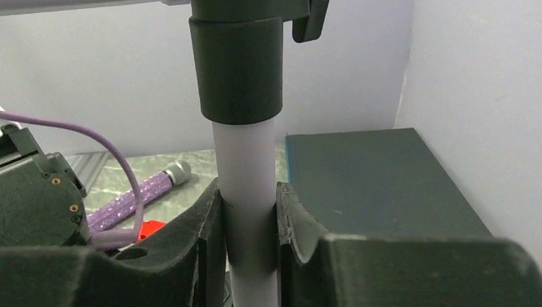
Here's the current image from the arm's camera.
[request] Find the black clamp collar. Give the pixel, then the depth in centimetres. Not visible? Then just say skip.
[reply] 236,37, 8.6cm
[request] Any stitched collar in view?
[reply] No
